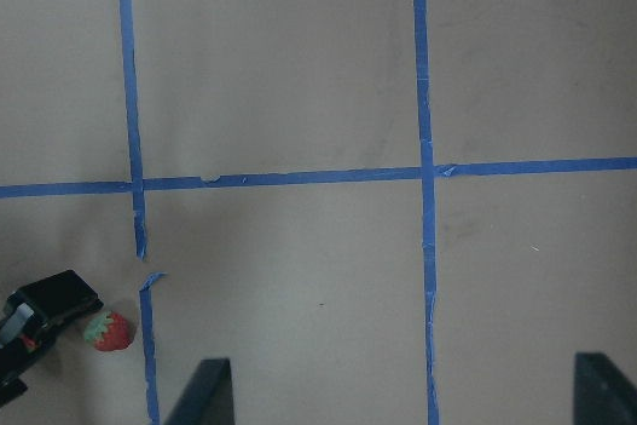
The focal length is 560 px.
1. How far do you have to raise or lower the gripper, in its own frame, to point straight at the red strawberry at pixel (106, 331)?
0.106 metres down
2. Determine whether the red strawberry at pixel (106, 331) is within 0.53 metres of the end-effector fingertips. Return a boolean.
True
